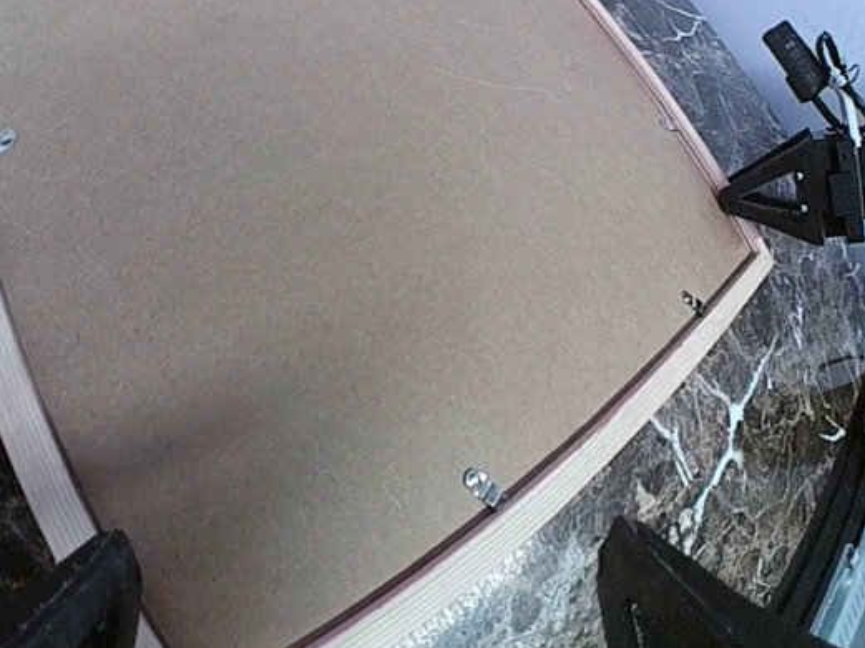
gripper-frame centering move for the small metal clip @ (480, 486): 1.6 inches right, 2.4 inches down.
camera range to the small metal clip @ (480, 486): 7.4 inches.
